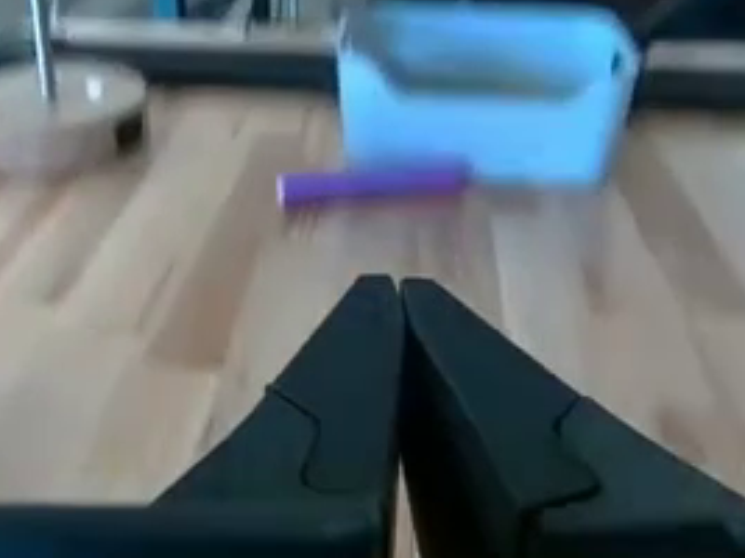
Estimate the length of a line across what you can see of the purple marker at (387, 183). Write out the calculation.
True size ~ 12.5 cm
Edge pixels: (279, 192), (468, 177)
Size in pixels = sqrt((468 - 279)**2 + (192 - 177)**2) = 190 px
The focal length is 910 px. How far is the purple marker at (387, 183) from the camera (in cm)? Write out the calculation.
Depth = focal length * true size / size in pixels = 910 * 12.5 / 190 = 59.9 cm
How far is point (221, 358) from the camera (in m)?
0.419
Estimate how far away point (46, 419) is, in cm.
37.6
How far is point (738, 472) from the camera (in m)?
0.354
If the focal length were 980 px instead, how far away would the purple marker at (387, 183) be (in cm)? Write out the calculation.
Depth = focal length * true size / size in pixels = 980 * 12.5 / 190 = 64.5 cm
